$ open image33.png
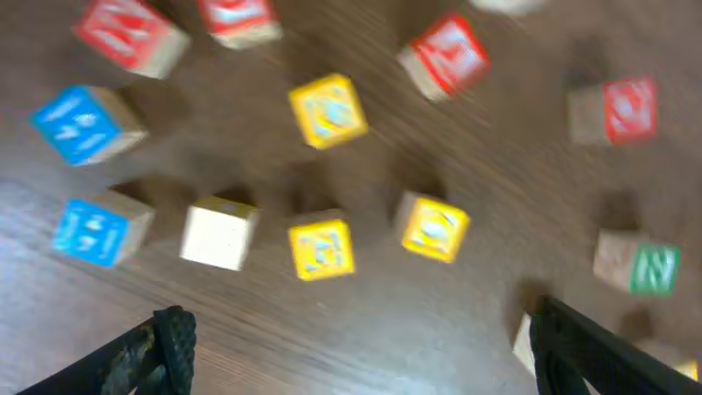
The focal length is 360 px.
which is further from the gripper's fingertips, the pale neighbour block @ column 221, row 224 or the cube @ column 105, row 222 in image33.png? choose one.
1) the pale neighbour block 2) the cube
2
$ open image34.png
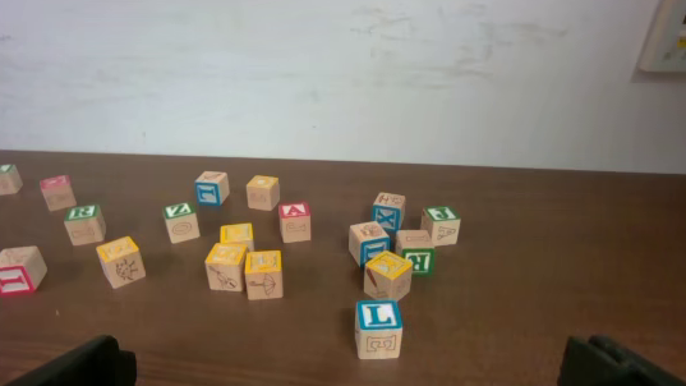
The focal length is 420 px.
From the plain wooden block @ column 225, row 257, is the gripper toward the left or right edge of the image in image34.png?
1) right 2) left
1
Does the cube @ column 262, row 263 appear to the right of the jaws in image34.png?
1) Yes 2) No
2
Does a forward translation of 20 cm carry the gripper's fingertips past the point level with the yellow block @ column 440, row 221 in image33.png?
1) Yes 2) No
1
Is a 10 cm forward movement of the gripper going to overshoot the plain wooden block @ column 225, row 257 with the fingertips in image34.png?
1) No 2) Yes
1
